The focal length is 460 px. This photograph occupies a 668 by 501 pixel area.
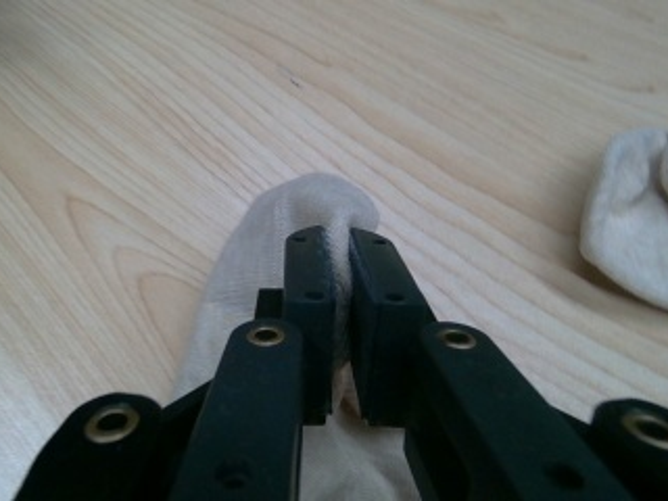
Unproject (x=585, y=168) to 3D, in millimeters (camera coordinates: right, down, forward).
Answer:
(102, -34, 192)

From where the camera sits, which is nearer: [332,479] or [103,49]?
[332,479]

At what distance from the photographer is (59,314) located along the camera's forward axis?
5.31 inches

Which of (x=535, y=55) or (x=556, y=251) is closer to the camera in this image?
(x=556, y=251)

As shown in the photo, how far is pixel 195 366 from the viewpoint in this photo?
11.0 centimetres

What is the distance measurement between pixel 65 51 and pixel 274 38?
0.325 feet

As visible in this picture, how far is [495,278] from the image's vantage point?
0.160m

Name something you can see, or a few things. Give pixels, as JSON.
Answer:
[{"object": "flat sock", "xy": [274, 274]}]

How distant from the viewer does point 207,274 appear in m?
0.149

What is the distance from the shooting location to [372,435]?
4.97 inches

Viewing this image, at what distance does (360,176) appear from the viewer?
0.179 metres

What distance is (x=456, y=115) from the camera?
0.202m

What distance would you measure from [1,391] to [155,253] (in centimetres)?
6.0

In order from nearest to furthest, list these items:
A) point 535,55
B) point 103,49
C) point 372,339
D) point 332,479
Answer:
point 372,339 < point 332,479 < point 103,49 < point 535,55

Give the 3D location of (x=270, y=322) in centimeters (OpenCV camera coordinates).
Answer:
(-1.1, 1.2, 7.4)

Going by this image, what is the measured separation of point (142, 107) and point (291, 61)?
7.2cm

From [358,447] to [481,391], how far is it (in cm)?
7.4

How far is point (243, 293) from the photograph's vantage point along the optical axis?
12.3 centimetres
